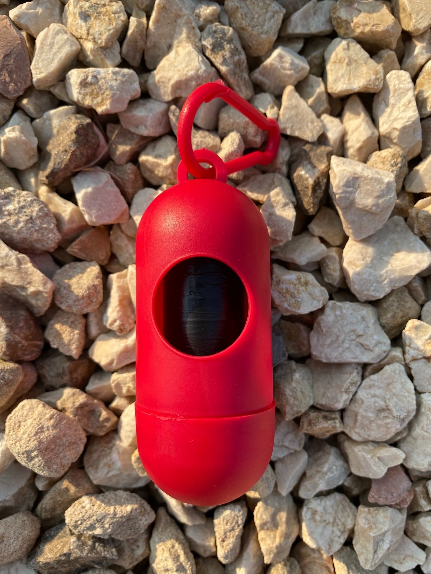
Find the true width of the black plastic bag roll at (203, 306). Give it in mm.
About 28 millimeters, judging by the image.
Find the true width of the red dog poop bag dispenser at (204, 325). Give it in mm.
About 35 millimeters, judging by the image.
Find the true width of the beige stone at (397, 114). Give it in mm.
About 15 millimeters, judging by the image.
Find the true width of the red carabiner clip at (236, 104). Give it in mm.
About 26 millimeters, judging by the image.
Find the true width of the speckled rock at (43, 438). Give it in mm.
About 20 millimeters, judging by the image.
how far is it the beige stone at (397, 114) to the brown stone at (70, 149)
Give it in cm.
Roughly 10.7 centimeters in a straight line.
